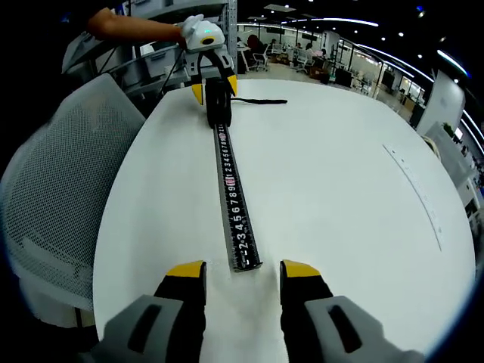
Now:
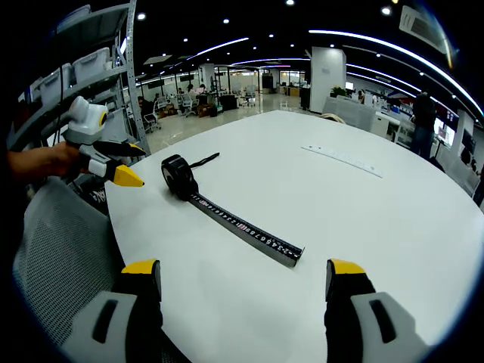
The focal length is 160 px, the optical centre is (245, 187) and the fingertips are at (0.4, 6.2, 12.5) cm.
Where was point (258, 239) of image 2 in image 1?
[229, 206]
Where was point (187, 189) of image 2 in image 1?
[217, 116]
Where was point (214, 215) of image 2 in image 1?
[219, 153]
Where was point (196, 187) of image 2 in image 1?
[228, 118]
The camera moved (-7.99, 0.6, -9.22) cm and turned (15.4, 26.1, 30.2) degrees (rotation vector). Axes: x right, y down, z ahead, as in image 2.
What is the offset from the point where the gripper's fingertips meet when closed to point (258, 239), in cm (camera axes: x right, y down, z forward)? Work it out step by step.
In image 1: (229, 206)
Lens distortion: small
Corrected for the turn = (229, 206) rotated by (-15.4, -26.1, -30.2) degrees = (173, 287)
Parallax in x = 173 - 258 = -85 px
Pixels from centre = 173 - 245 = -72 px
Depth = (focal length × move right - pixels from centre × move ahead) / parallax = (160 × (-7.99) - (-72) × (-9.22)) / (-85) = (-1278.4 - 663.84) / (-85) = -1942.24 / (-85) = 22.8 cm
Right of the camera ≈ 2.0 cm
Down from the camera ≈ 7.8 cm
From the fingertips = (right, down, depth) - fingertips = (2.0, 7.8, 22.8) - (0.4, 6.2, 12.5) = (1.6, 1.6, 10.3) cm
Between the fingers? no
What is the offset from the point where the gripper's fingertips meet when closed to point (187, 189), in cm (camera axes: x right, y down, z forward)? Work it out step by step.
In image 1: (217, 116)
Lens distortion: small
Corrected for the turn = (217, 116) rotated by (-15.4, -26.1, -30.2) degrees = (108, 199)
Parallax in x = 108 - 187 = -79 px
Pixels from centre = 108 - 245 = -137 px
Depth = (focal length × move right - pixels from centre × move ahead) / parallax = (160 × (-7.99) - (-137) × (-9.22)) / (-79) = (-1278.4 - 1263.14) / (-79) = -2541.54 / (-79) = 32.2 cm
Right of the camera ≈ -12.2 cm
Down from the camera ≈ 0.5 cm
From the fingertips = (right, down, depth) - fingertips = (-12.2, 0.5, 32.2) - (0.4, 6.2, 12.5) = (-12.6, -5.7, 19.7) cm
Between the fingers? no
